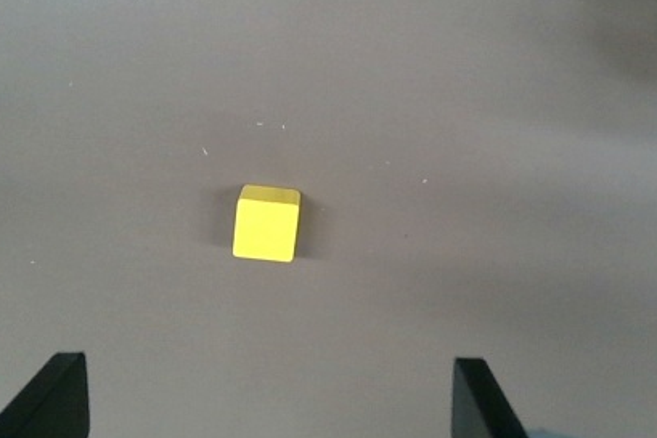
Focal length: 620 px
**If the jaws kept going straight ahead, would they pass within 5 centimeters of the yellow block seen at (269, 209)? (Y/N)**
Y

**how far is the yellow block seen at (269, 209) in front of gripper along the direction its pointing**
13.0 inches

